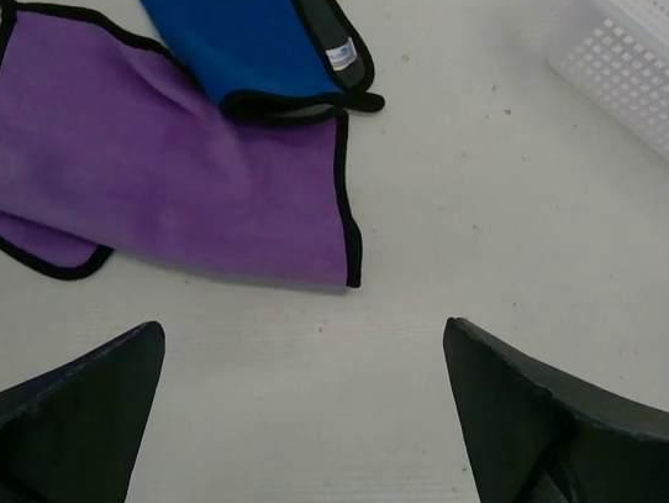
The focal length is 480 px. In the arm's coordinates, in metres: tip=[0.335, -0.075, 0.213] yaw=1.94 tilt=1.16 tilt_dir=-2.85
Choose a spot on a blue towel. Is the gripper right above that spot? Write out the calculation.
Blue towel: pixel (237, 21)
Where the gripper would land: (263, 368)
Offset right in the picture ≈ -0.034 m
Offset up in the picture ≈ 0.282 m
Picture right, in the arm's axes = (cos(yaw), sin(yaw)) = (cos(1.94), sin(1.94)) = (-0.361, 0.933)
Picture up, in the arm's axes = (-sin(yaw), cos(yaw)) = (-0.933, -0.361)
Move = offset right * picture right + offset up * picture up = -0.034 * (-0.361, 0.933) + 0.282 * (-0.933, -0.361) = (-0.251, -0.134) m
New position = tip + move = (0.335, -0.075) + (-0.251, -0.134) = (0.084, -0.209) m
Length of the move = sqrt((-0.251)^2 + (-0.134)^2) = 0.285 m
Lined up (within 0.02 m)? 0.285 >= 0.02, so no
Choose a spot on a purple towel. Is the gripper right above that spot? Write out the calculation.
Purple towel: pixel (163, 182)
Where the gripper would land: (263, 368)
Offset right in the picture ≈ -0.079 m
Offset up in the picture ≈ 0.131 m
Picture right, in the arm's axes = (cos(yaw), sin(yaw)) = (cos(1.94), sin(1.94)) = (-0.361, 0.933)
Picture up, in the arm's axes = (-sin(yaw), cos(yaw)) = (-0.933, -0.361)
Move = offset right * picture right + offset up * picture up = -0.079 * (-0.361, 0.933) + 0.131 * (-0.933, -0.361) = (-0.094, -0.121) m
New position = tip + move = (0.335, -0.075) + (-0.094, -0.121) = (0.241, -0.196) m
Length of the move = sqrt((-0.094)^2 + (-0.121)^2) = 0.153 m
Lined up (within 0.02 m)? 0.153 >= 0.02, so no
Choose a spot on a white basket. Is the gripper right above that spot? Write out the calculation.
White basket: pixel (657, 71)
Where the gripper would land: (263, 368)
Offset right in the picture ≈ 0.299 m
Offset up in the picture ≈ 0.230 m
Picture right, in the arm's axes = (cos(yaw), sin(yaw)) = (cos(1.94), sin(1.94)) = (-0.361, 0.933)
Picture up, in the arm's axes = (-sin(yaw), cos(yaw)) = (-0.933, -0.361)
Move = offset right * picture right + offset up * picture up = 0.299 * (-0.361, 0.933) + 0.230 * (-0.933, -0.361) = (-0.323, 0.196) m
New position = tip + move = (0.335, -0.075) + (-0.323, 0.196) = (0.012, 0.121) m
Length of the move = sqrt((-0.323)^2 + 0.196^2) = 0.378 m
Lined up (within 0.02 m)? 0.378 >= 0.02, so no
